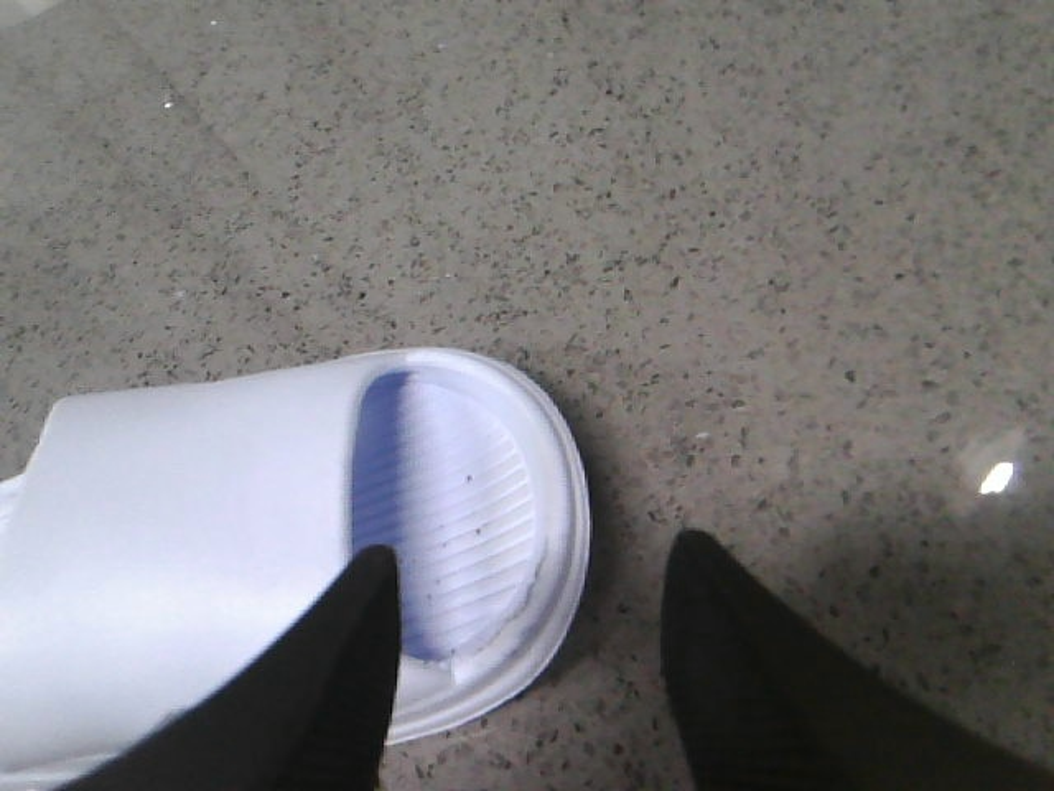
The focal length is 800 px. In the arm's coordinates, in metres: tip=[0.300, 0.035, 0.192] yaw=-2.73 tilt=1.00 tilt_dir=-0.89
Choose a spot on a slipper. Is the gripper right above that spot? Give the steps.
Slipper: pixel (181, 518)
Going straight down, the gripper lands at: (662, 694)
Offset right in the image ≈ -0.087 m
Offset up in the image ≈ 0.035 m
Image right, in the arm's axes = (cos(yaw), sin(yaw)) = (cos(-2.73), sin(-2.73)) = (-0.916, -0.400)
Image up, in the arm's axes = (-sin(yaw), cos(yaw)) = (0.400, -0.916)
Move = offset right × image right + offset up × image up = -0.087 × (-0.916, -0.400) + 0.035 × (0.400, -0.916) = (0.094, 0.003) m
Goal = tip + move = (0.300, 0.035) + (0.094, 0.003) = (0.394, 0.038) m
Length of the move = √(0.094² + 0.003²) = 0.094 m
Lined up (within 0.02 m)? 0.094 ≥ 0.02, so no
